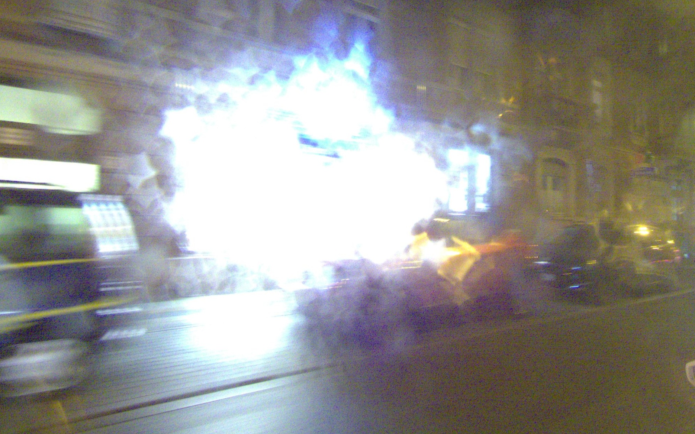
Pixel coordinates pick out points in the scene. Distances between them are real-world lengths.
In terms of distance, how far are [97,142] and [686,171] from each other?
24928 mm

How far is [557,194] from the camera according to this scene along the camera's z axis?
44.9 ft

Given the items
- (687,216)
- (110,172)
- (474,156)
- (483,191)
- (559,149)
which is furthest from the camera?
(687,216)

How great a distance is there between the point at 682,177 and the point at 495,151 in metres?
14.6

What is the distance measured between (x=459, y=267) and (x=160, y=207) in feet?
17.1

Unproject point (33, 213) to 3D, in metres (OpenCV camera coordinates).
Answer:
(-3.13, -0.04, 3.67)

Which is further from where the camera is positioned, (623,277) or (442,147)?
(442,147)

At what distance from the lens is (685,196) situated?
61.7 ft

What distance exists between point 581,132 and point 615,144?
3.60 meters

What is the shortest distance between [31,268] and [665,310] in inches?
341

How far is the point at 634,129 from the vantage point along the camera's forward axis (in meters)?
16.0

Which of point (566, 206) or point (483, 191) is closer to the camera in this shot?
point (483, 191)

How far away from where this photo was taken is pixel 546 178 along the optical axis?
13246 mm

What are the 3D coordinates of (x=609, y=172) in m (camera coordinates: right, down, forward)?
(10.69, -1.75, 14.90)

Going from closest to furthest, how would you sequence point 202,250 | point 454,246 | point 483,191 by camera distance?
point 454,246 < point 202,250 < point 483,191

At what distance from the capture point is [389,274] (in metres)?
4.38

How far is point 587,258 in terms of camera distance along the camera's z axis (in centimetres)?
678

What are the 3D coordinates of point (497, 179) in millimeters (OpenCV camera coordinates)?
(4649, -1112, 11305)

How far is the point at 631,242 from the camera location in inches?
298

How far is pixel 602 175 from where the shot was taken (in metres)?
15.0

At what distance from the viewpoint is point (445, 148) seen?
1019 cm

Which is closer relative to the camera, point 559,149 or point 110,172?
point 110,172

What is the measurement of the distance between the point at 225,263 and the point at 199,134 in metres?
2.43
